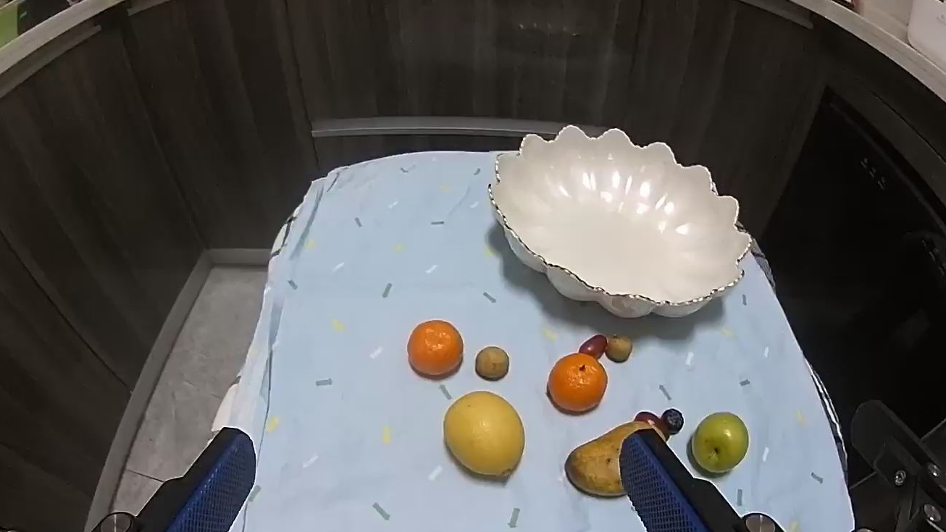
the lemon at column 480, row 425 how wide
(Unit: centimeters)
5.5 centimeters
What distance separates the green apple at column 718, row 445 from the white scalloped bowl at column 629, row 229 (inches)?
11.0 inches
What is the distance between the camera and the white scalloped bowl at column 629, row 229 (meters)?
0.478 meters
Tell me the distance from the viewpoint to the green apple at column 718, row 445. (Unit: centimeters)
27.5 centimeters
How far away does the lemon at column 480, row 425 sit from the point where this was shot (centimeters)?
28.6 centimeters
